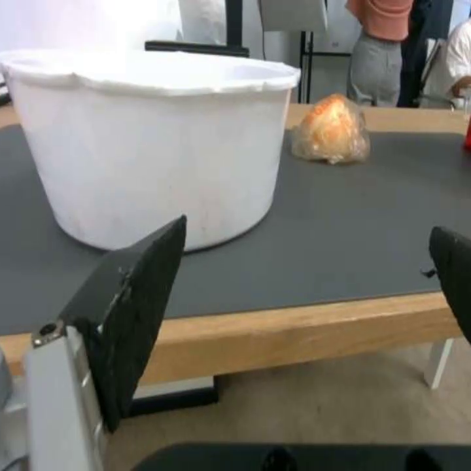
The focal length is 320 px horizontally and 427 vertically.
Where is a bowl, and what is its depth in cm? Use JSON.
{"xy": [151, 137], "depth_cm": 19.5}
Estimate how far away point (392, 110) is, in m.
0.821
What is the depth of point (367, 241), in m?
0.280
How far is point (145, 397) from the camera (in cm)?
103.7
